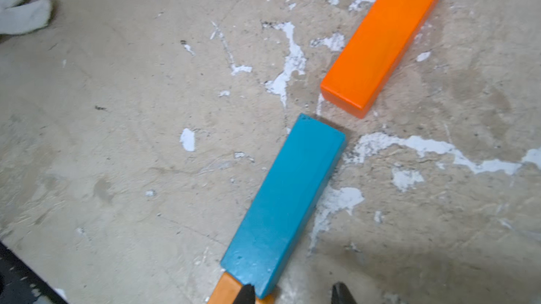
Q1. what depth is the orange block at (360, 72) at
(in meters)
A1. 0.139 m, roughly.

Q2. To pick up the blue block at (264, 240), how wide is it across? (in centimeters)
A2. Around 3.0 cm, I'd say.

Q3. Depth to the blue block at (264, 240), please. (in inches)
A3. Close to 5.1 in.

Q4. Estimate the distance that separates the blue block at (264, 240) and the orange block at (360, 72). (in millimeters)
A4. roughly 100 mm

